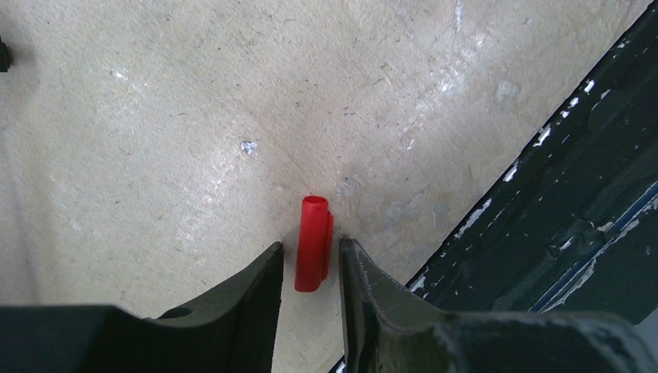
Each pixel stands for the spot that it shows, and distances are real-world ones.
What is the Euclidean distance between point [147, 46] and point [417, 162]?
11.5 centimeters
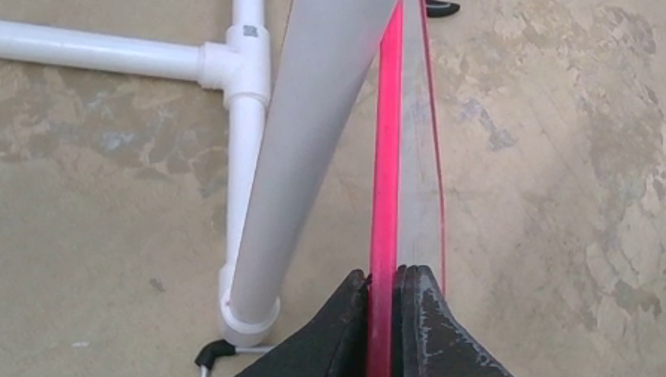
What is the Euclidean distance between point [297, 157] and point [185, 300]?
22.5 centimeters
